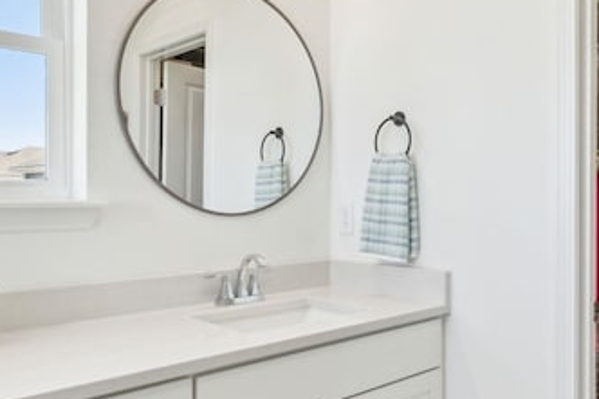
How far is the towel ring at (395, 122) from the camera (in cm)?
195.3
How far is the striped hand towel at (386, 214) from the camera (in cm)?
190.1
